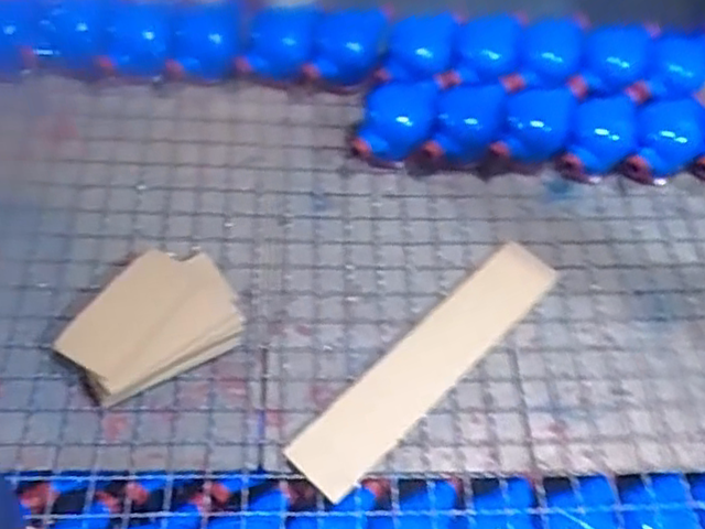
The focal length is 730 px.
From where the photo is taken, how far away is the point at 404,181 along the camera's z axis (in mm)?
900

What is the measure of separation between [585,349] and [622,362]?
0.132 ft

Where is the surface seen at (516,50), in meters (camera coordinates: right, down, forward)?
(0.205, -0.269, 0.925)

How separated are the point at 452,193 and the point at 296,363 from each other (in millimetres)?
288

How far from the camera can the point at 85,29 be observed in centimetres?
87.9

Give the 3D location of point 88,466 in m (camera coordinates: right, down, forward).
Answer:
(-0.248, 0.190, 0.686)

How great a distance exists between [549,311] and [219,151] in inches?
17.67

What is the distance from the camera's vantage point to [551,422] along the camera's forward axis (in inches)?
29.72

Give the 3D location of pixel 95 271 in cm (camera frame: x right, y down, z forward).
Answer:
(-28.6, 0.8, 81.2)

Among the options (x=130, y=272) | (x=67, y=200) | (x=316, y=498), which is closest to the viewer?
(x=316, y=498)

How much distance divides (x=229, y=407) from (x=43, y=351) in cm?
20.0

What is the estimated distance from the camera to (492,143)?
886mm

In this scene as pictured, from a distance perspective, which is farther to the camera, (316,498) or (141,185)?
(141,185)

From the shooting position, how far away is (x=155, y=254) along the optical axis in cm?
80.7

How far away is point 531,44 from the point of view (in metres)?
0.925

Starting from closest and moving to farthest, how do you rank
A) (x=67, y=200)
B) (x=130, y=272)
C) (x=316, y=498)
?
(x=316, y=498) < (x=130, y=272) < (x=67, y=200)

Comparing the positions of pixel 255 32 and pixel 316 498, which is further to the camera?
pixel 255 32

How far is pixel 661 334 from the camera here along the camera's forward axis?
2.663 feet

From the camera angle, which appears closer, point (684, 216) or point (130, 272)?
point (130, 272)

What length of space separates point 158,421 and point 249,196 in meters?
0.296

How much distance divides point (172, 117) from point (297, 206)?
223 mm

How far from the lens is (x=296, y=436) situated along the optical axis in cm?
71.5

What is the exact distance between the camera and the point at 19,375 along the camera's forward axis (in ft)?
2.409
